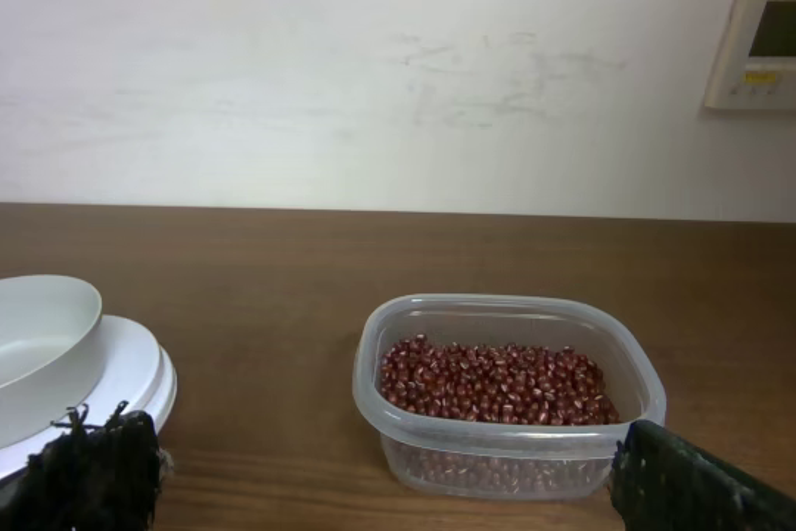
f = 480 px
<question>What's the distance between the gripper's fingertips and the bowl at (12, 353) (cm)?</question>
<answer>32.6 centimeters</answer>
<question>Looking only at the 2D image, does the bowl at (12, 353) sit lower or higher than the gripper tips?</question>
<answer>higher</answer>
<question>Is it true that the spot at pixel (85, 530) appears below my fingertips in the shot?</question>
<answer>yes</answer>
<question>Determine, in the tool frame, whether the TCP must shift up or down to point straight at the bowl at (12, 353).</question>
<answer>down</answer>
